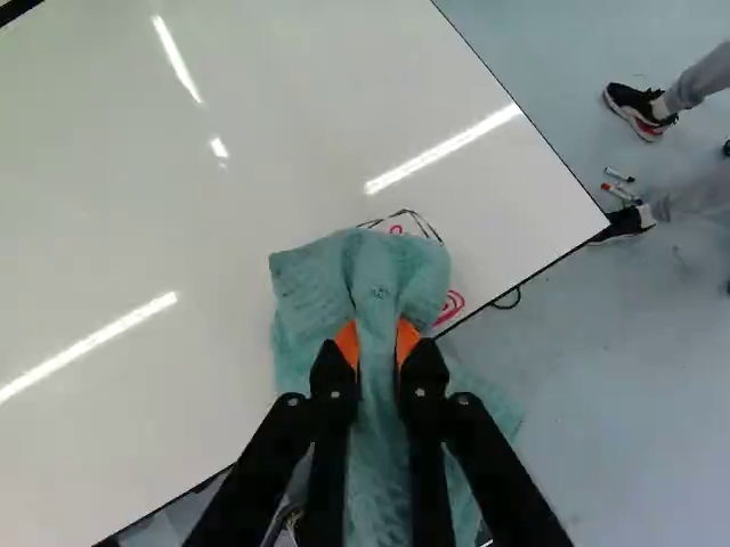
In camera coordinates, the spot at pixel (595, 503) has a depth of 923 millimetres.
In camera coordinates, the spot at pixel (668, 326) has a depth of 1006 millimetres.
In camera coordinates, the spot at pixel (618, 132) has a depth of 1148 millimetres.
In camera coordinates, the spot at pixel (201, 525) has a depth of 79 millimetres.
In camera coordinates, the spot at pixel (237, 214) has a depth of 259 millimetres.
